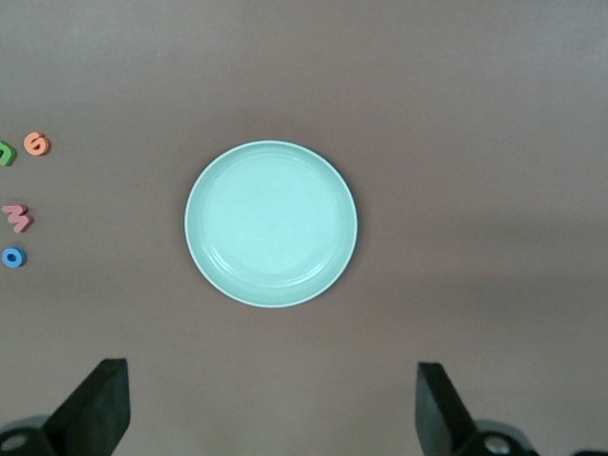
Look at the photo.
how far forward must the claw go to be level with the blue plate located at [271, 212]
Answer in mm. Close to 418 mm.
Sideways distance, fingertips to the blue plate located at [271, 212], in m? 0.03 m to the left, approximately.
